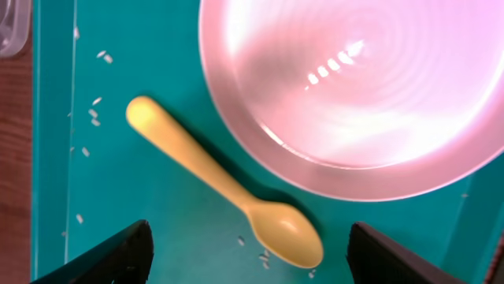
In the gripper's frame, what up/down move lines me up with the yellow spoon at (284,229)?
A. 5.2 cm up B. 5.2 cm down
B. 5.2 cm down
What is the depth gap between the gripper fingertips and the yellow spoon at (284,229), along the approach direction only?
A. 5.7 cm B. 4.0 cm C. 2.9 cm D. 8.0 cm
A. 5.7 cm
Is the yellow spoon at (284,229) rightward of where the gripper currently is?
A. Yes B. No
A. Yes
